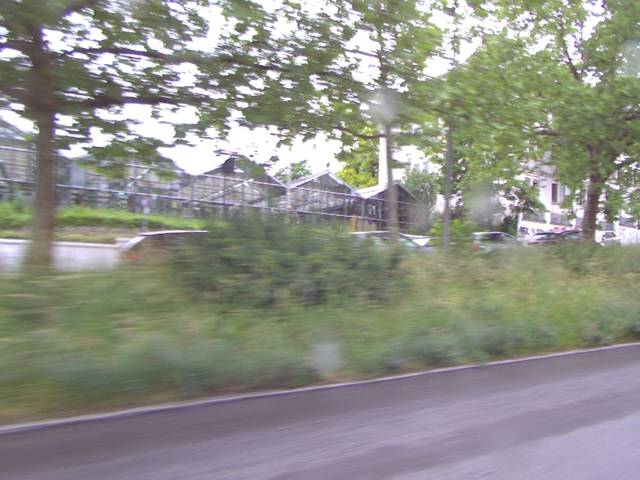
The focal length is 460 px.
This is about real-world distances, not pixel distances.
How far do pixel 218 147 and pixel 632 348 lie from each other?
9.86 metres

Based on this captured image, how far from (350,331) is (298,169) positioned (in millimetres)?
57494

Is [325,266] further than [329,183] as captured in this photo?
No

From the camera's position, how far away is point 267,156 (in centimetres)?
1226

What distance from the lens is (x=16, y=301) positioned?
5807mm

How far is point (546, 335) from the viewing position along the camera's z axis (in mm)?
7447

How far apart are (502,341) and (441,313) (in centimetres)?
102

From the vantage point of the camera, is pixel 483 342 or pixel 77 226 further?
pixel 77 226

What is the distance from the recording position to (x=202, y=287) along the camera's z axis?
728 centimetres

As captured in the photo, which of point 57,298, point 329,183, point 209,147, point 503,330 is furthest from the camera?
point 329,183

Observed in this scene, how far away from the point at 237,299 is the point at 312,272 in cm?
131

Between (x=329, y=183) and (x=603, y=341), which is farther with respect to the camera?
(x=329, y=183)

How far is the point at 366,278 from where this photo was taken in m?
7.76

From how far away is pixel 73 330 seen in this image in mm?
5097

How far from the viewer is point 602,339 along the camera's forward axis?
7901 mm

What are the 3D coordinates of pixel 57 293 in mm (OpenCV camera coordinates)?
(-3579, 703, 6393)

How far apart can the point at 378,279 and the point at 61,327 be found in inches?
193

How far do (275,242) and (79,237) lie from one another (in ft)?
50.5

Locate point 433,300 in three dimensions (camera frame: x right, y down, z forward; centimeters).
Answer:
(217, 111, 865)

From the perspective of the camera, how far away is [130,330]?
19.4 feet

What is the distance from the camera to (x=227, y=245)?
706cm

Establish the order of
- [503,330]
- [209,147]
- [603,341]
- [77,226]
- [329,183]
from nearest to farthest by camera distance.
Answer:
[503,330] → [603,341] → [209,147] → [77,226] → [329,183]

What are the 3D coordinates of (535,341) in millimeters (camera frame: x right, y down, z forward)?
(3463, 1560, 7240)
